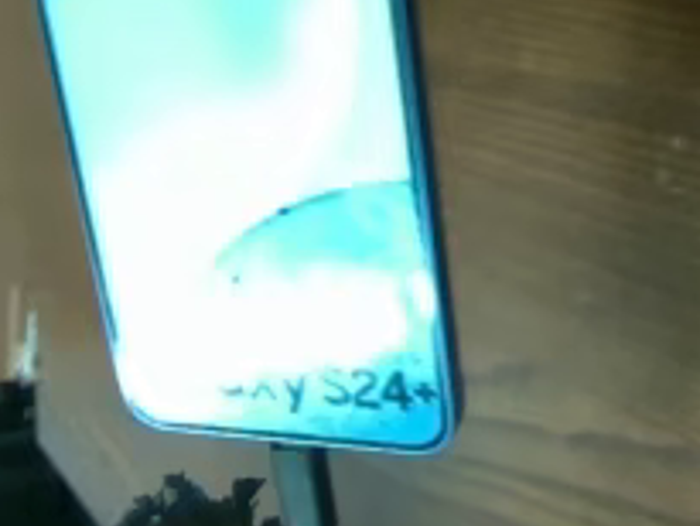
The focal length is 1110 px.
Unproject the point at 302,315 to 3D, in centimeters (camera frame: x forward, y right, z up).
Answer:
(21.7, -0.8, -1.0)

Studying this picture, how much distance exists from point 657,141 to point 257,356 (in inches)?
4.93

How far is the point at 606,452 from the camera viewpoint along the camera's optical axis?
322 millimetres

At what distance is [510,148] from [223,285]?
14.8 centimetres

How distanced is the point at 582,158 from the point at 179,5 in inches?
5.85

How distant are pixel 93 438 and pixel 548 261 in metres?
0.545

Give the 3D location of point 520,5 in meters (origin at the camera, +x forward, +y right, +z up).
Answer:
(0.333, 0.052, 0.079)

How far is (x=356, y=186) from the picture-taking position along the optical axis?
0.200 meters

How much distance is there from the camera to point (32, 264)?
923 mm

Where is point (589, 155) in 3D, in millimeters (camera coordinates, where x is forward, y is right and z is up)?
(311, 69, 31)

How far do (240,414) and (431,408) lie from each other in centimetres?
4.3

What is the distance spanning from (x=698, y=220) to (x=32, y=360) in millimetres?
756

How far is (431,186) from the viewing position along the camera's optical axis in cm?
19.7

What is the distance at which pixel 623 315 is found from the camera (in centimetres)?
30.8

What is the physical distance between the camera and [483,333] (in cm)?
37.2

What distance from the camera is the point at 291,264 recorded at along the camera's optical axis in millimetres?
214

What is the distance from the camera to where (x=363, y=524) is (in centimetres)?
46.5

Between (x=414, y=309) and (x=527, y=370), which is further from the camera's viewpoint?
(x=527, y=370)

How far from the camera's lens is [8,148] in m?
0.914
